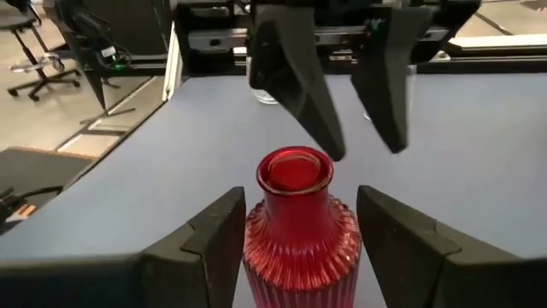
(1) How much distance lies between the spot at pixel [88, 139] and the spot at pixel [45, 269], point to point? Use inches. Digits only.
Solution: 97.8
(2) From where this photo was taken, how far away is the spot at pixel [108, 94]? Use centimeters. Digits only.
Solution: 278.4
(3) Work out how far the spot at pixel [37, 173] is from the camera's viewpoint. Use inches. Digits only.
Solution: 71.1
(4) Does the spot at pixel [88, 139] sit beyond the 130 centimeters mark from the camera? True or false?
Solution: true
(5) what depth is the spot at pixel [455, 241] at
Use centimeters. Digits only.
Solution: 6.4
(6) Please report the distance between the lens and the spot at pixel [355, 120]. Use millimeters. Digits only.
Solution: 361
